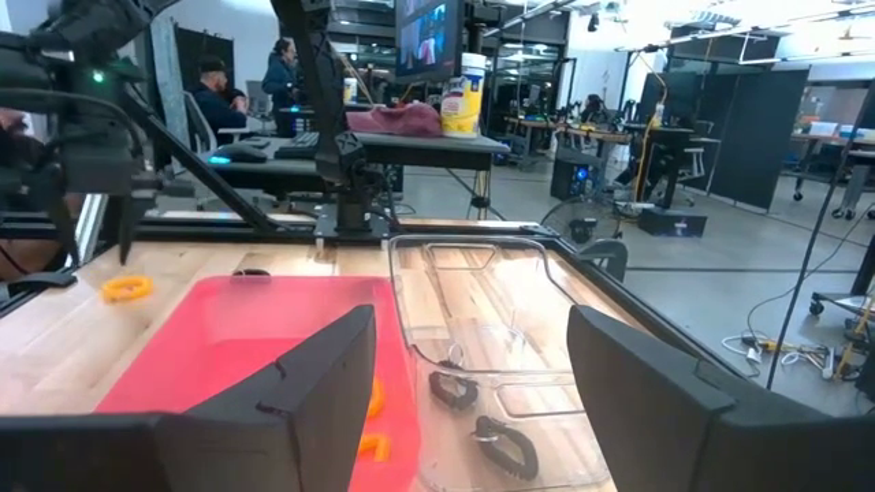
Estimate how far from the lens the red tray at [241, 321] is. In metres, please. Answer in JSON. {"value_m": 0.444}
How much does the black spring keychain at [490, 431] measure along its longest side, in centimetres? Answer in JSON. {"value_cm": 5.7}
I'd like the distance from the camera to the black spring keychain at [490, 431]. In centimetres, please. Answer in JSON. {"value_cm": 35.9}
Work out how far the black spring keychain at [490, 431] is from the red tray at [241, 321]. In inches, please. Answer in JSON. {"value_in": 10.4}
